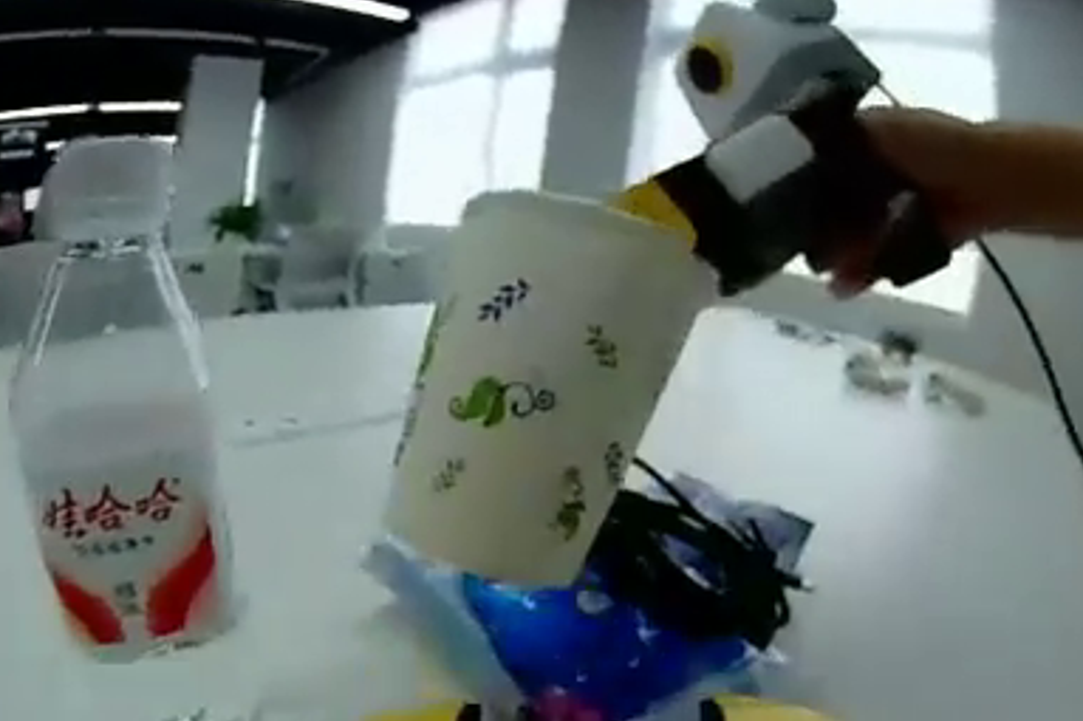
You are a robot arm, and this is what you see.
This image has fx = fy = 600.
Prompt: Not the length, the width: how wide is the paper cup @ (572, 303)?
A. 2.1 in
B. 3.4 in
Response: A

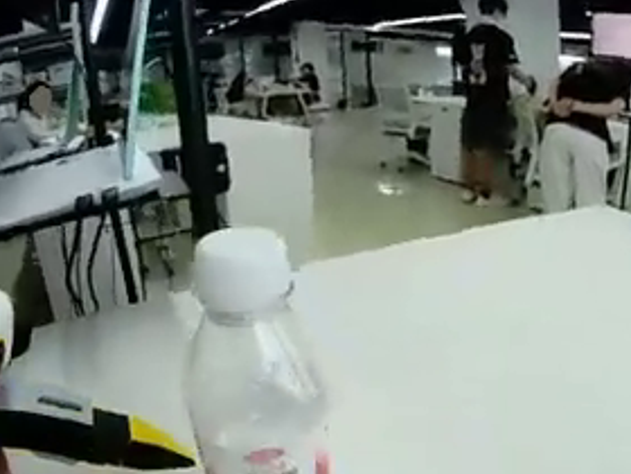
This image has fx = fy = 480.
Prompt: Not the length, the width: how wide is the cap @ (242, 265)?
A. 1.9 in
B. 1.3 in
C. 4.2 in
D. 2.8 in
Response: B

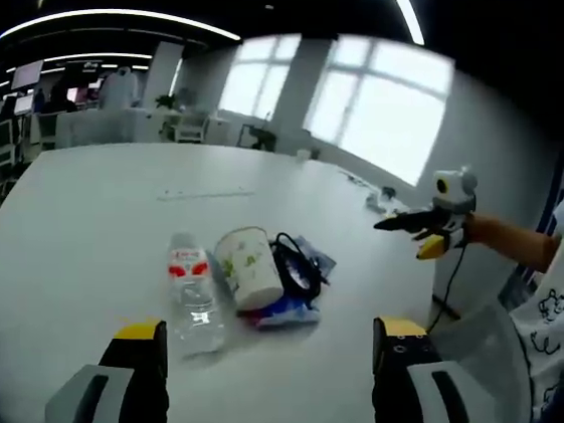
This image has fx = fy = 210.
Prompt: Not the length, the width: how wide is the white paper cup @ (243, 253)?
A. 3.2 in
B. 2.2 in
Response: B

